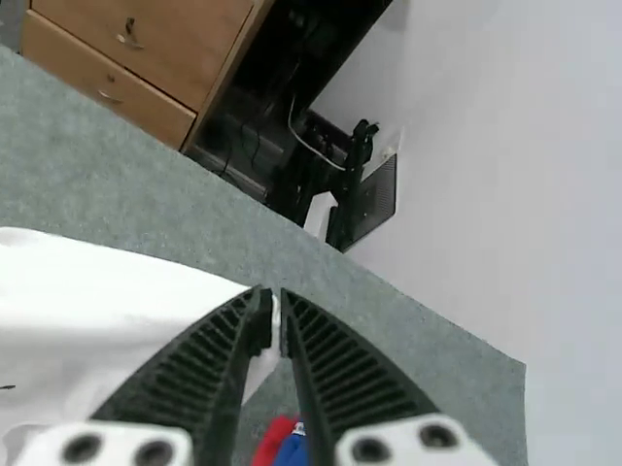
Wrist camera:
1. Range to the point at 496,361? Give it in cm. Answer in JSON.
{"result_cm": 65.0}
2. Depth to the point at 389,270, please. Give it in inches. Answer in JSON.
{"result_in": 47.4}
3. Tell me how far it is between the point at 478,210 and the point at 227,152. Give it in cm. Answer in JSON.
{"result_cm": 91.4}
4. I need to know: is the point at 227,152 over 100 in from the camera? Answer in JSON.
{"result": false}
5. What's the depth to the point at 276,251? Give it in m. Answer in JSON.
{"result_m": 0.529}
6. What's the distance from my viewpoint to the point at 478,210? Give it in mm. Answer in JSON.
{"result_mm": 983}
